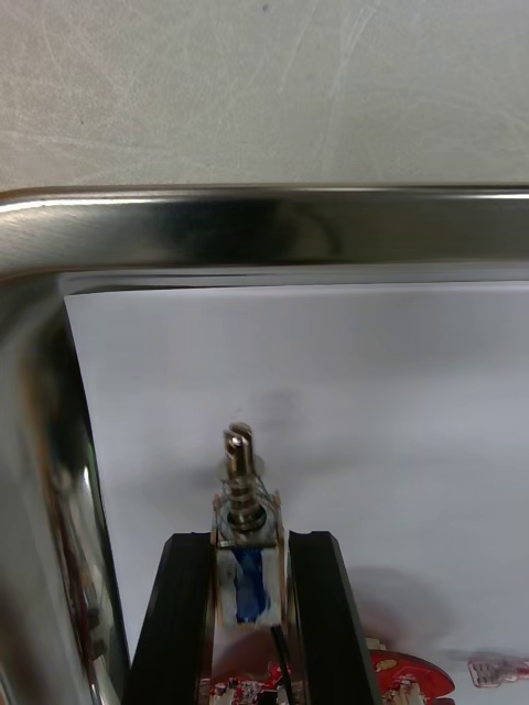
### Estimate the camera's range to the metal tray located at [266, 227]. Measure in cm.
The metal tray located at [266, 227] sits about 6.6 centimeters away.

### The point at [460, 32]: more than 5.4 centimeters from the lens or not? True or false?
True.

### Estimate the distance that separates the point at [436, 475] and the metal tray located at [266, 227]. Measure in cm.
roughly 9.4 centimeters

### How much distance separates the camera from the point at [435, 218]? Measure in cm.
The point at [435, 218] sits about 6.8 centimeters away.

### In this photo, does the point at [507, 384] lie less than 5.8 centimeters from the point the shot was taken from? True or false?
False.

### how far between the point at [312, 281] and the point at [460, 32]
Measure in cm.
My estimate is 5.7 centimeters.

